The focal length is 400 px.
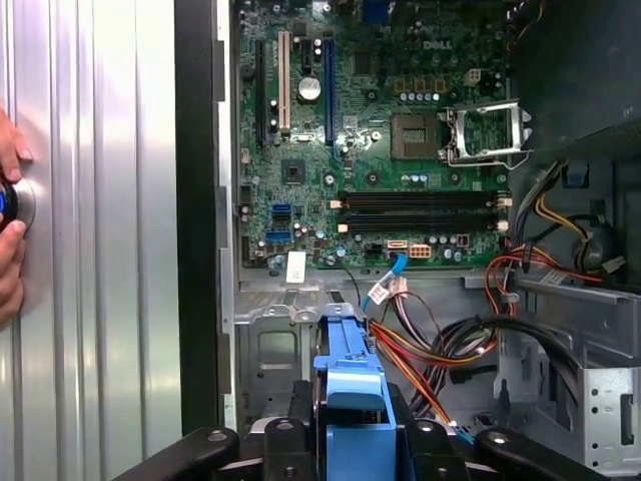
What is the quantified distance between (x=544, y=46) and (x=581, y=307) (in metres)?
0.207

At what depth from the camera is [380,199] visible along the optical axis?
35.1 cm

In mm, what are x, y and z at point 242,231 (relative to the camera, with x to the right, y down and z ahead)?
(-69, -12, 352)

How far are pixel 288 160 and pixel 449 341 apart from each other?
20.5cm

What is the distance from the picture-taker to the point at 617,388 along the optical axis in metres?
0.216

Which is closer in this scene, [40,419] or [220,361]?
[220,361]

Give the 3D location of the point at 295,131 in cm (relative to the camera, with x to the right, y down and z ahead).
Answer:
(-2.2, -10.2, 35.4)

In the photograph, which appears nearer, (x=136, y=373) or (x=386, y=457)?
(x=386, y=457)

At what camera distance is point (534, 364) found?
31.7cm

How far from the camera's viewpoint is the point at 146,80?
0.369 metres

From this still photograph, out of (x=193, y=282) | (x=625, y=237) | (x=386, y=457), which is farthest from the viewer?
(x=625, y=237)

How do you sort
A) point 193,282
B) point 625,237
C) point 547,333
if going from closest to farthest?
point 193,282 < point 547,333 < point 625,237

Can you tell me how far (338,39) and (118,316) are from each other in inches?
12.80

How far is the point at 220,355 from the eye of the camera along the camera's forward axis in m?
0.203

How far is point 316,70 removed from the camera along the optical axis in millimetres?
353

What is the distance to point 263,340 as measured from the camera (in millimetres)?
369

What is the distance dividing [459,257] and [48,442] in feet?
1.364

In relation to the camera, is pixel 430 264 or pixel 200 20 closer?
pixel 200 20

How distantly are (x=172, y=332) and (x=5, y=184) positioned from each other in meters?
0.194

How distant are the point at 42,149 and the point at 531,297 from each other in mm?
455

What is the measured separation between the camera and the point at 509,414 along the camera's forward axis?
36.6 cm

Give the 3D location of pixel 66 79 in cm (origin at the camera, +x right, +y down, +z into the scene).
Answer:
(-23.8, -15.6, 36.7)

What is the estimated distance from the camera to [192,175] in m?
0.198
